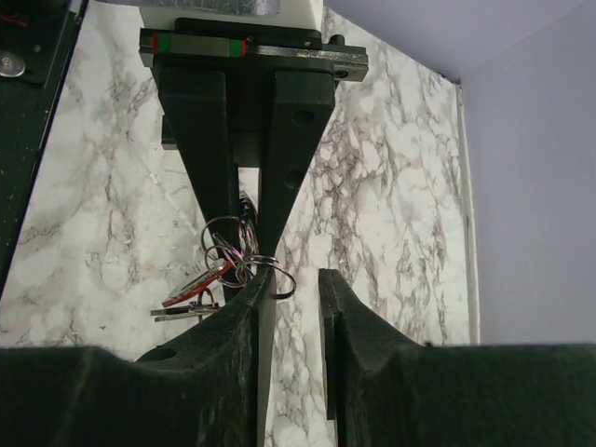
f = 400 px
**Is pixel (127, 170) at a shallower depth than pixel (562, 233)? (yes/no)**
Yes

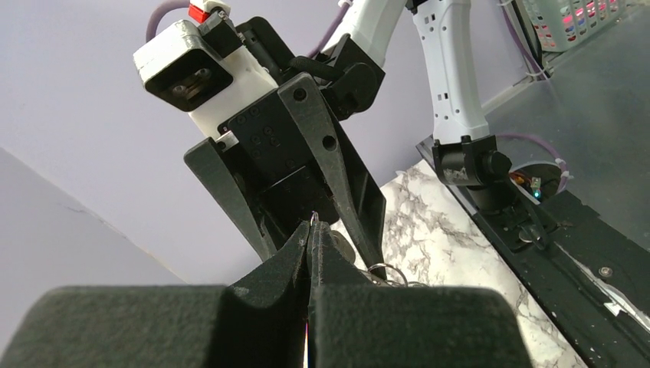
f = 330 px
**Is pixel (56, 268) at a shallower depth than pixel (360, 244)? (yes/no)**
No

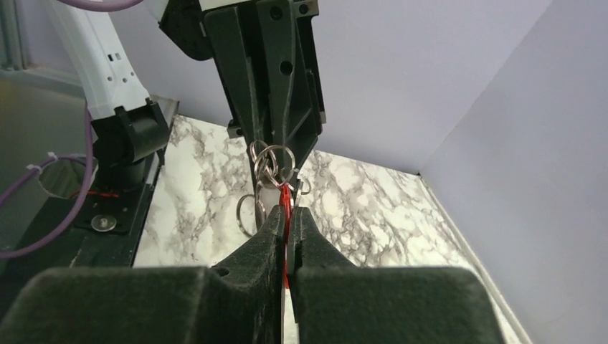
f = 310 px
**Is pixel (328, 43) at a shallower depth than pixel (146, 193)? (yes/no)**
No

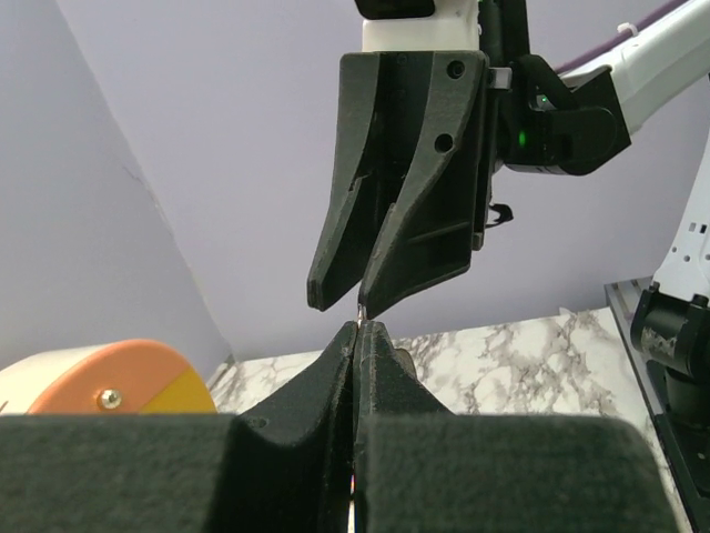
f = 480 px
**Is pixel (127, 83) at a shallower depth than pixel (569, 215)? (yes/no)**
No

